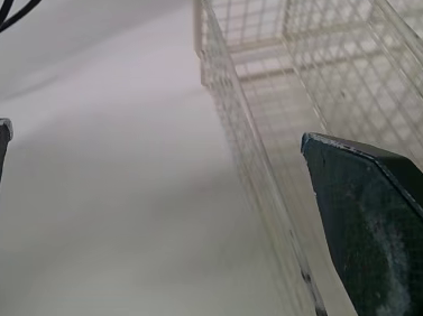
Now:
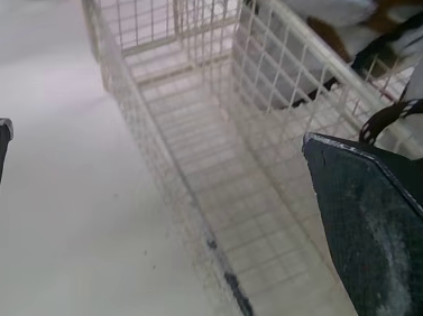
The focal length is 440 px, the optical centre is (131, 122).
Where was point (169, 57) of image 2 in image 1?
[273, 58]
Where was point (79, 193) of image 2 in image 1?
[169, 184]
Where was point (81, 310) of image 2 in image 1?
[161, 296]
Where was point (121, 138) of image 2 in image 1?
[215, 135]
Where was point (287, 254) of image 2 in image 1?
hidden
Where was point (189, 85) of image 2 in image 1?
[289, 91]
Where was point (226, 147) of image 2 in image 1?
hidden
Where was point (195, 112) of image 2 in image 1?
[293, 120]
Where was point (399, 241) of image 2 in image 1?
on the gripper
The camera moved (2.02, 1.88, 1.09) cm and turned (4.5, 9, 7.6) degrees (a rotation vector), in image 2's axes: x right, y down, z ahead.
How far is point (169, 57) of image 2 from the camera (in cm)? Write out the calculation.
Same point in image 1: (273, 58)
Lens distortion: small
With the camera's turn undone = (273, 58) rotated by (-4.5, -9, -7.6) degrees = (192, 82)
Parallax in y = 82 - 57 = 25 px
Pixels from centre = 82 - 122 = -40 px
Depth = (focal length * move down - pixels from centre * move ahead) / parallax = (440 * 1.88 - (-40) * 1.09) / 25 = (827.2 - (-43.6)) / 25 = 870.8 / 25 = 34.8 cm
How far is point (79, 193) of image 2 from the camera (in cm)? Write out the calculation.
Same point in image 1: (169, 184)
Lens distortion: small
With the camera's turn undone = (169, 184) rotated by (-4.5, -9, -7.6) degrees = (110, 218)
Parallax in x = 110 - 79 = 31 px
Pixels from centre = 110 - 131 = -21 px
Depth = (focal length * move right - pixels from centre * move ahead) / parallax = (440 * 2.02 - (-21) * 1.09) / 31 = (888.8 - (-22.89)) / 31 = 911.69 / 31 = 29.4 cm
